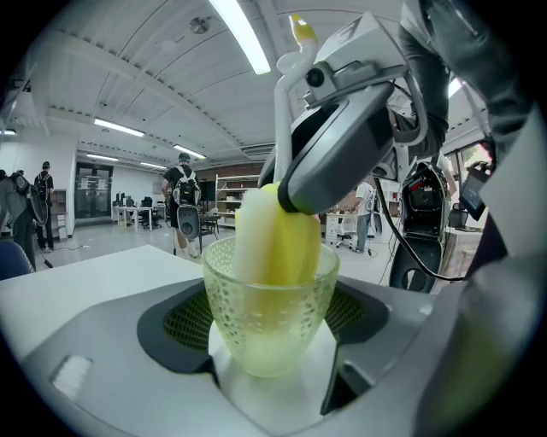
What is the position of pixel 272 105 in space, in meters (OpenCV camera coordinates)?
(0.032, -2.164, 2.066)

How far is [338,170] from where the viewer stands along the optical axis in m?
0.065

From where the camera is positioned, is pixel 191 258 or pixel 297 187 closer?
pixel 297 187

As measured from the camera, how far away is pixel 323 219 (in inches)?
151.78

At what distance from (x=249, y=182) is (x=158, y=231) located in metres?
3.244

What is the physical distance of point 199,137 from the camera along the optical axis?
3169mm

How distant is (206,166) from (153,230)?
3081 mm

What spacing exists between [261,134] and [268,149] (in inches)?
23.33

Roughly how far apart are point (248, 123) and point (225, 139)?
80.2 cm

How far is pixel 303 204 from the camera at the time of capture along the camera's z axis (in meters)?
0.068

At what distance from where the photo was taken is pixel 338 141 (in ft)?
0.216

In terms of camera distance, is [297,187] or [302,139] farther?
[302,139]

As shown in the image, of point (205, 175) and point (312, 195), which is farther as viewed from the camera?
point (205, 175)

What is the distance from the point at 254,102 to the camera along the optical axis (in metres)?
1.996

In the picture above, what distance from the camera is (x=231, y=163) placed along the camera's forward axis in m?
4.507

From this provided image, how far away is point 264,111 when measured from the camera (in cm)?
225.8

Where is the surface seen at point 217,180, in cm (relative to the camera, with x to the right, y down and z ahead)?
(-190.0, -125.2, 433.0)
